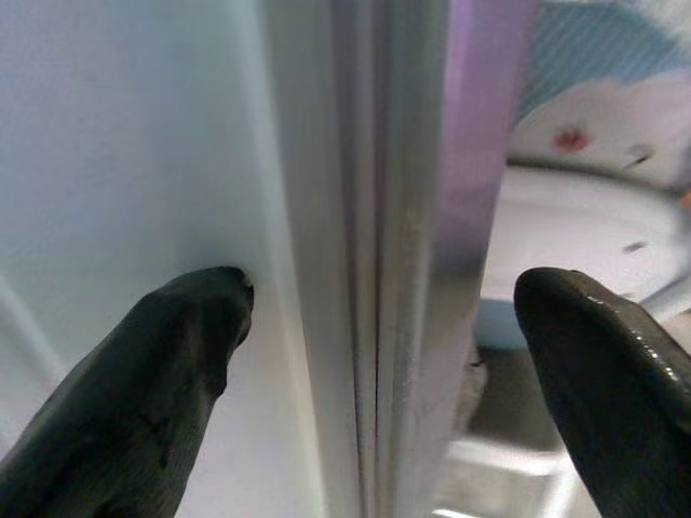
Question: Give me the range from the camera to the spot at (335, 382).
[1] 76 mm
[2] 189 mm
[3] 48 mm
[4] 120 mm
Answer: 4

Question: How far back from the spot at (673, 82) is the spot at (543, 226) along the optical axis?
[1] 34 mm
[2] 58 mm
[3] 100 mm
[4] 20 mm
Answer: 2

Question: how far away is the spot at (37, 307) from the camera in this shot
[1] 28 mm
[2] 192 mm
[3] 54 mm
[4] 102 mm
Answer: 4

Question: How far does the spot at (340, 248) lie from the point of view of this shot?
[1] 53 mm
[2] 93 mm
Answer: 2

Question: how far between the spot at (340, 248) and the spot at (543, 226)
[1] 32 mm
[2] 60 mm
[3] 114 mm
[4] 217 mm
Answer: 4

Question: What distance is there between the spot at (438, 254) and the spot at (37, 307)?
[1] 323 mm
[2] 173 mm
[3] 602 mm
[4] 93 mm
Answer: 4

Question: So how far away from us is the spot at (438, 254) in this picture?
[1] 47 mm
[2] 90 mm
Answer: 2

